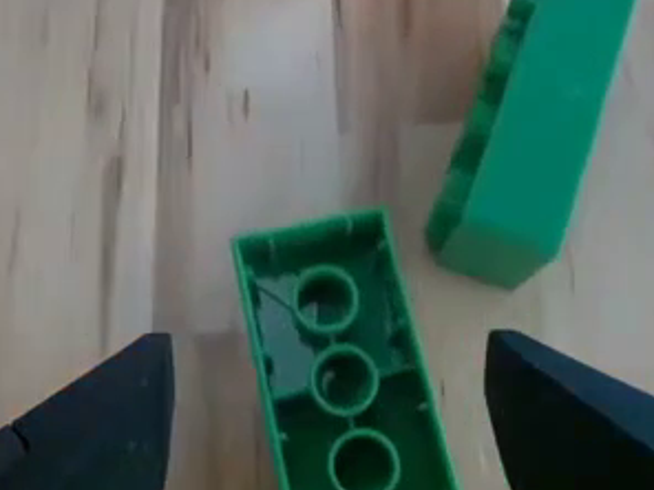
Which of the spot at pixel (x=385, y=111) and the upturned green block at pixel (x=347, y=391) is the camera farther from? Answer in a sentence.
Answer: The spot at pixel (x=385, y=111) is further away.
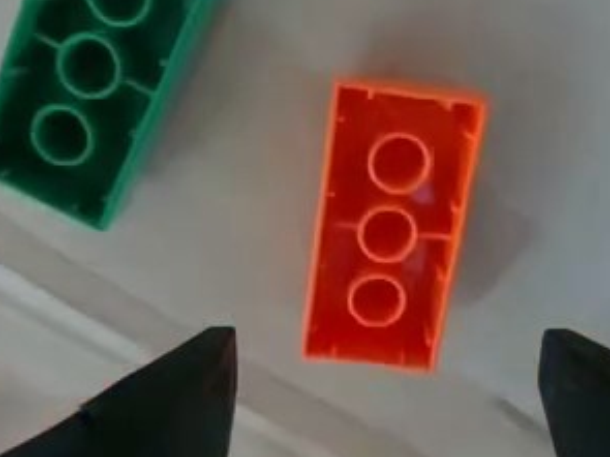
Which of the spot at pixel (x=517, y=344) and the spot at pixel (x=89, y=65) is the camera farther from? Answer in a sentence.
Answer: The spot at pixel (x=517, y=344) is further away.
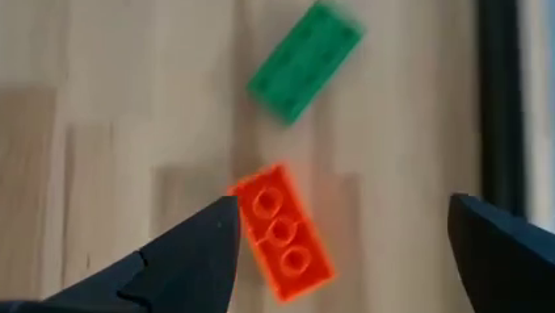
Which of the spot at pixel (x=232, y=203) and the red block at pixel (x=284, y=234) is the camera farther from? Answer in a sentence.
Answer: The red block at pixel (x=284, y=234) is further away.
